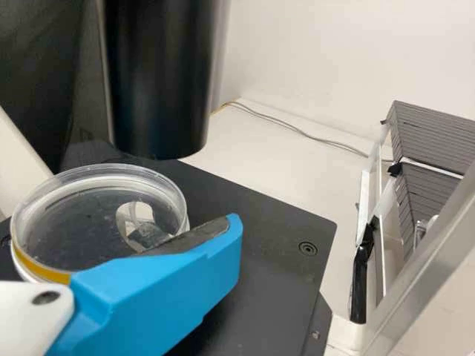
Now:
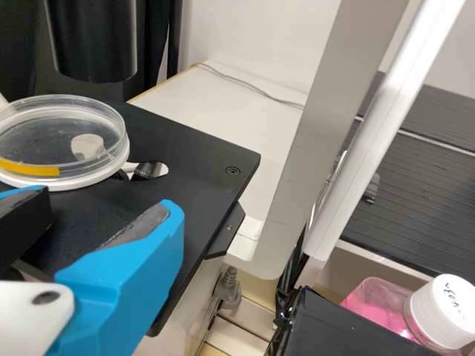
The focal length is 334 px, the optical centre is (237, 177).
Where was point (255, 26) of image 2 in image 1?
[290, 64]
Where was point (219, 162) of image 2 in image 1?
[289, 236]
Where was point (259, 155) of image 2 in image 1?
[335, 224]
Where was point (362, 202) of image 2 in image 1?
hidden
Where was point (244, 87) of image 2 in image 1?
[279, 125]
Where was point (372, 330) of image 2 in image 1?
out of view
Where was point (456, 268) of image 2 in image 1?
out of view
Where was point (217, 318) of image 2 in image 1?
out of view
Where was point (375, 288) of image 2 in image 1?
out of view
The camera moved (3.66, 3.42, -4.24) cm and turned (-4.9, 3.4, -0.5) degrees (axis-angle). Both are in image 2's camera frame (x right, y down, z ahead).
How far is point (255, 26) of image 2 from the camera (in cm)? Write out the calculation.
Same point in image 1: (290, 64)
Lens distortion: small
With the camera's turn undone = (290, 64) rotated by (4.9, -3.4, 0.5) degrees = (272, 33)
Disparity in x = 272 − 255 = 17 px
Pixels from centre = 272 − 237 = 35 px
Depth = (focal length × move right − pixels from centre × move ahead) ÷ disparity = (334 × 3.66 − 35 × (-4.24)) ÷ 17 = (1222.44 − (-148.4)) ÷ 17 = 1370.84 ÷ 17 = 80.6 cm
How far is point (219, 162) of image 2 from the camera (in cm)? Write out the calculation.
Same point in image 1: (289, 236)
Lens distortion: small
With the camera's turn undone = (289, 236) rotated by (4.9, -3.4, 0.5) degrees = (268, 207)
Disparity in x = 268 − 219 = 49 px
Pixels from centre = 268 − 237 = 31 px
Depth = (focal length × move right − pixels from centre × move ahead) ÷ disparity = (334 × 3.66 − 31 × (-4.24)) ÷ 49 = (1222.44 − (-131.44)) ÷ 49 = 1353.88 ÷ 49 = 27.6 cm
